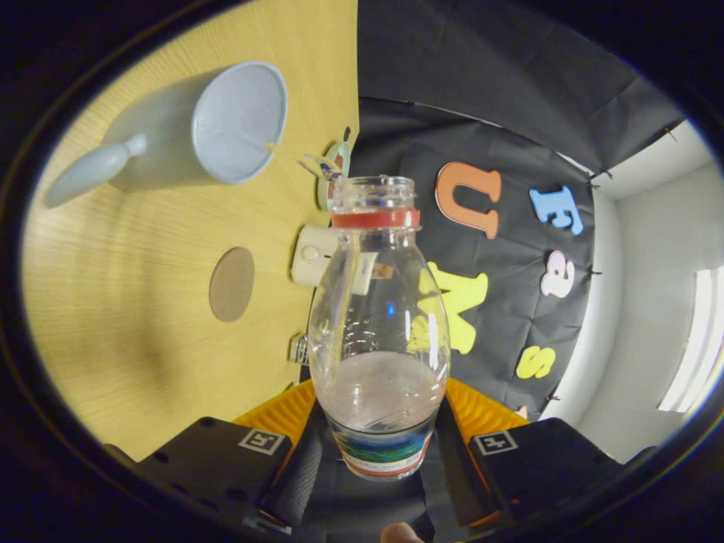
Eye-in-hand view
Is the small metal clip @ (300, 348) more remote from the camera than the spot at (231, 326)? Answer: yep
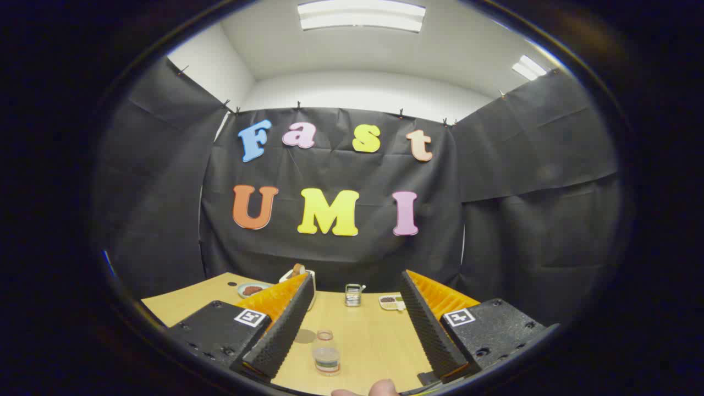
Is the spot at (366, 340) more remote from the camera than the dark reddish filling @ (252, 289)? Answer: nope
